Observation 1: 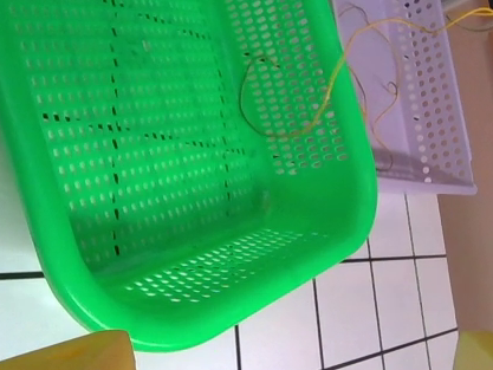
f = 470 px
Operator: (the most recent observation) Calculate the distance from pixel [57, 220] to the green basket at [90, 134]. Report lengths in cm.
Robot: roughly 13.2 centimetres
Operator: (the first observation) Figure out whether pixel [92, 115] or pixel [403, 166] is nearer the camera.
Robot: pixel [92, 115]
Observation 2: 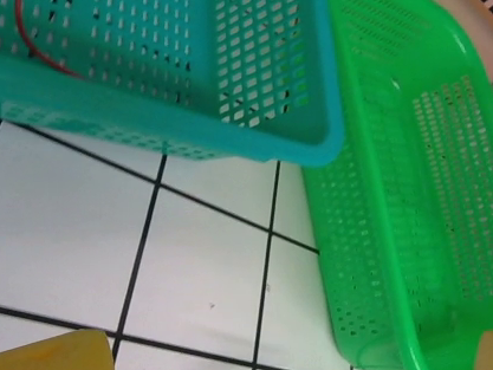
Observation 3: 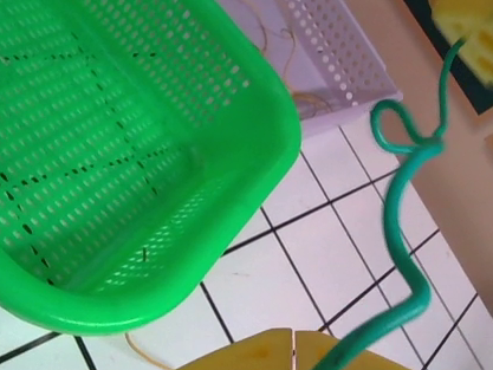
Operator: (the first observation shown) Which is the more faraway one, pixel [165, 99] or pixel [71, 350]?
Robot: pixel [165, 99]
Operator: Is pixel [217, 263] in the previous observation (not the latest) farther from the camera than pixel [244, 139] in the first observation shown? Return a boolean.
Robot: false
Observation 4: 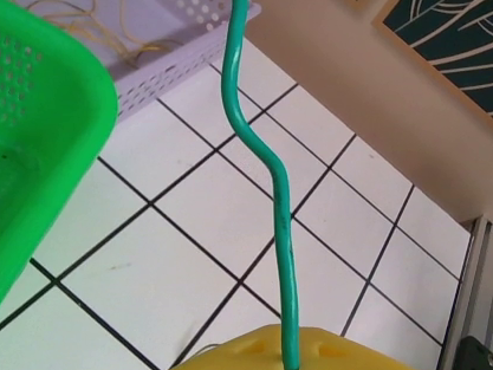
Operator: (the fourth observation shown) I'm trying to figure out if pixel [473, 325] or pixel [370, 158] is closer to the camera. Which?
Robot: pixel [473, 325]
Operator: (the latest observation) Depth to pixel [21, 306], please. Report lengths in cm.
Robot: roughly 31.4 centimetres
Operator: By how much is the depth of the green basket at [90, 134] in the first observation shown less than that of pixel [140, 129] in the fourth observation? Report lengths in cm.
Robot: 12.2 centimetres
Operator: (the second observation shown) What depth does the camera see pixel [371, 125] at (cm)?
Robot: roughly 49.9 centimetres
